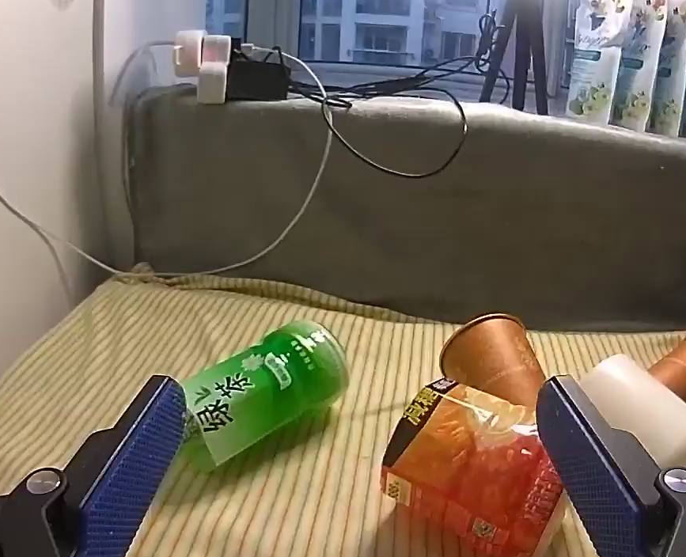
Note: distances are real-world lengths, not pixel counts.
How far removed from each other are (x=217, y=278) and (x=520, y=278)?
321 mm

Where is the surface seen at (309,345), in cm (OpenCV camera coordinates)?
(-2.2, 4.4, 31.6)

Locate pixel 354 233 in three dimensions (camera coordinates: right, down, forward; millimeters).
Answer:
(12, -45, 487)

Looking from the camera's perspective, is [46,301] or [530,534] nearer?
[530,534]

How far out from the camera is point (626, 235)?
456 mm

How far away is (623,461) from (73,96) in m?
0.555

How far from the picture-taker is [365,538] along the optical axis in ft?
0.809

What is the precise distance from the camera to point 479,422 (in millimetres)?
231

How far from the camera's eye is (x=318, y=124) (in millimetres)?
450

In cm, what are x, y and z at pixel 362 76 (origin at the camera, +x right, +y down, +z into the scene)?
(4.6, -49.6, 112.4)

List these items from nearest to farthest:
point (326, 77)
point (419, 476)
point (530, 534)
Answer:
point (530, 534) → point (419, 476) → point (326, 77)

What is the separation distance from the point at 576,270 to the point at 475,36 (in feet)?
2.863

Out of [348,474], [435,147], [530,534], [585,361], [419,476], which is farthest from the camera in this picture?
[435,147]

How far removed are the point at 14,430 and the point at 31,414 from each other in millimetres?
20

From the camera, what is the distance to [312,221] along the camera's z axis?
1.599ft

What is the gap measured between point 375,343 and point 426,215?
0.456 ft

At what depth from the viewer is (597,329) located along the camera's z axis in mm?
480

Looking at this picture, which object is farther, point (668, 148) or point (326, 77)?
point (326, 77)

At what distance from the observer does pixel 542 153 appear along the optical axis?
0.437 metres

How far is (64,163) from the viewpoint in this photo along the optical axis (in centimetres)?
45.0

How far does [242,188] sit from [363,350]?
0.690 feet

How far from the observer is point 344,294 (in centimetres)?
51.1

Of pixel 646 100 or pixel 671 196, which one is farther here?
pixel 646 100
